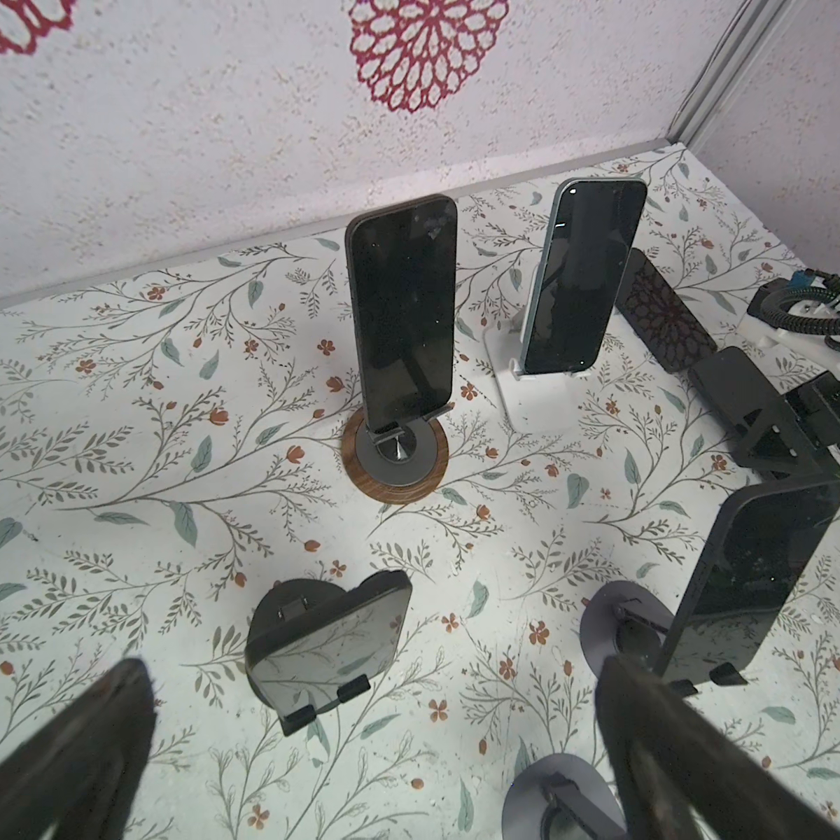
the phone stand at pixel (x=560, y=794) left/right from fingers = 11.5 centimetres to the right.
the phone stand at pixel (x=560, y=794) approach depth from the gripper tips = 10.3 centimetres.
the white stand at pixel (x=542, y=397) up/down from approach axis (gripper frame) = 9.7 centimetres down.
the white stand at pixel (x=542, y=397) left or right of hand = Right.
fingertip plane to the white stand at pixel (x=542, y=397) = 34.2 centimetres.
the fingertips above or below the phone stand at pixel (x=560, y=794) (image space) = Above.
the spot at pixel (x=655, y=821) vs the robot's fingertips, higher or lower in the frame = Lower.
